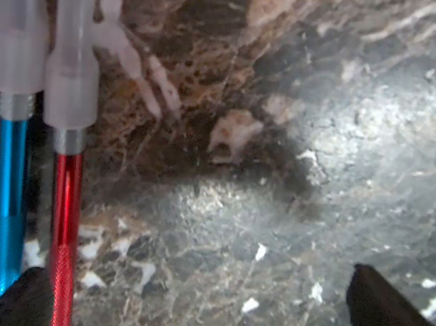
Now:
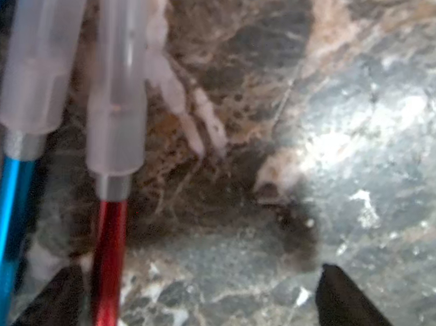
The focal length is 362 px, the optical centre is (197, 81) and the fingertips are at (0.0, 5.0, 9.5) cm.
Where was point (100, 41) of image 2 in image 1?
[57, 11]
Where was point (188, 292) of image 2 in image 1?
[154, 246]
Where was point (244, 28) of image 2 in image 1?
[190, 0]
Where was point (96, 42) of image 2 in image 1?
[56, 12]
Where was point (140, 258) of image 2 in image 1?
[108, 214]
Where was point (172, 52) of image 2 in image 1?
[126, 22]
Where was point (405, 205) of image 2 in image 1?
[350, 164]
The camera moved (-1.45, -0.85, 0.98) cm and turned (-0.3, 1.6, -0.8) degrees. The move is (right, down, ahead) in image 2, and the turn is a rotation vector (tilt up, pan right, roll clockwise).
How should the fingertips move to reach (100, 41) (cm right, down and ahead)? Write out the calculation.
Same point in image 1: (57, 11)
Lens distortion: small
Corrected for the turn = (57, 11) rotated by (0.3, -1.6, 0.8) degrees = (46, 6)
Disparity in x = 46 - 100 = -54 px
Pixels from centre = 46 - 197 = -151 px
Depth = (focal length * move right - pixels from centre * move ahead) / disparity = (362 * (-1.45) - (-151) * 0.98) / (-54) = (-524.9 - (-147.98)) / (-54) = -376.92 / (-54) = 7.0 cm
Right of the camera = (x - centre x) * depth / focal length = (100 - 197) * 7.0 / 362 = -1.9 cm
Down from the camera = (y - centre y) * depth / focal length = (41 - 81) * 7.0 / 362 = -0.8 cm
From the fingertips = (right, down, depth) - fingertips = (-1.9, -0.8, 7.0) - (0.0, 5.0, 9.5) = (-1.9, -5.8, -2.5) cm
If I closed now, would that point be between the fingertips? no
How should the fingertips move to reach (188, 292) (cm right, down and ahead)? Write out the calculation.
Same point in image 1: (154, 246)
Lens distortion: small
Corrected for the turn = (154, 246) rotated by (0.3, -1.6, 0.8) degrees = (142, 244)
Disparity in y = 244 - 292 = -48 px
Pixels from centre = 244 - 81 = 163 px
Depth = (focal length * move down - pixels from centre * move ahead) / disparity = (362 * (-0.85) - 163 * 0.98) / (-48) = (-307.7 - 159.74) / (-48) = -467.44 / (-48) = 9.7 cm
Right of the camera ≈ -0.2 cm
Down from the camera ≈ 5.3 cm
From the fingertips = (right, down, depth) - fingertips = (-0.2, 5.3, 9.7) - (0.0, 5.0, 9.5) = (-0.2, 0.3, 0.2) cm
If I closed now, would that point be between the fingertips? yes
